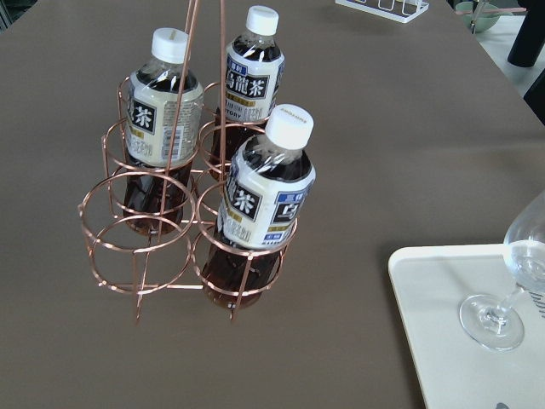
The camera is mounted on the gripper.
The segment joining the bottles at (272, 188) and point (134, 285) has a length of 302 mm.
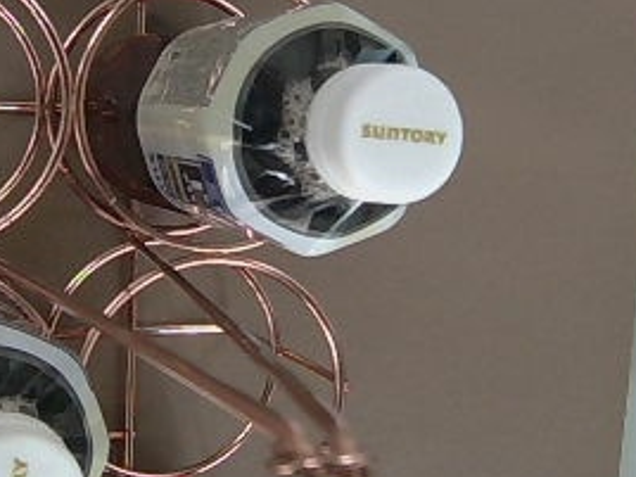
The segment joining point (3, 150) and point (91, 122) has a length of 61 mm.
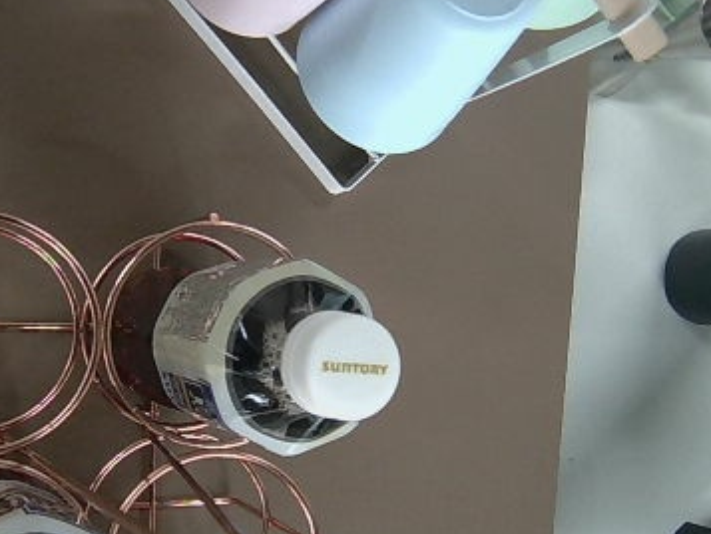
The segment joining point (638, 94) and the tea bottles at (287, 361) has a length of 522 mm.
